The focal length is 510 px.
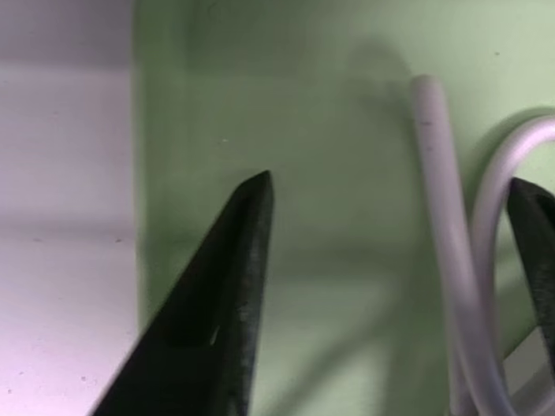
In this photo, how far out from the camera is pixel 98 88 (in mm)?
134

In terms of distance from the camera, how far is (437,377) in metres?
0.138

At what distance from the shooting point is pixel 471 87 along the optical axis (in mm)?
121

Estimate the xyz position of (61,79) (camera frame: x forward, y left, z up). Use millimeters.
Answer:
(135, 53, 32)

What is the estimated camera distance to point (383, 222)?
0.429ft

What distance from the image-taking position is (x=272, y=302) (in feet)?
0.456

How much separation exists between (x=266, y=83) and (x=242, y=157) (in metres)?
0.019

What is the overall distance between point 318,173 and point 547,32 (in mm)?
66

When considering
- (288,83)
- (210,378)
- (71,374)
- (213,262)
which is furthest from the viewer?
(71,374)

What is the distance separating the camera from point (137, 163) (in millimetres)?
137

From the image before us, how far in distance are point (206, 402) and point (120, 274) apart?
0.076 m

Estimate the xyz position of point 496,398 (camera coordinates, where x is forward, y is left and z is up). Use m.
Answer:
(0.097, -0.044, -0.038)

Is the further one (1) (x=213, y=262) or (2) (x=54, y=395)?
(2) (x=54, y=395)

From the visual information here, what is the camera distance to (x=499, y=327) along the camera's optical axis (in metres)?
0.133

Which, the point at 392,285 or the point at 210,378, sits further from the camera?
the point at 392,285

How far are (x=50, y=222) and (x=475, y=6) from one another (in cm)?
12.2

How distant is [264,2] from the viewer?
0.401ft

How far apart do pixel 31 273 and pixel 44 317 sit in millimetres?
13

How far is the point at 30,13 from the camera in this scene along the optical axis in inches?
5.20

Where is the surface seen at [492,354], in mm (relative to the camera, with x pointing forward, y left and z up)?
(103, -46, -31)

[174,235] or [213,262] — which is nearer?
[213,262]

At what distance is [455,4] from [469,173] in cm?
4.1

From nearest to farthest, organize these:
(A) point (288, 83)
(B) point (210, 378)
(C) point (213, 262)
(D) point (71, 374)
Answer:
1. (B) point (210, 378)
2. (C) point (213, 262)
3. (A) point (288, 83)
4. (D) point (71, 374)
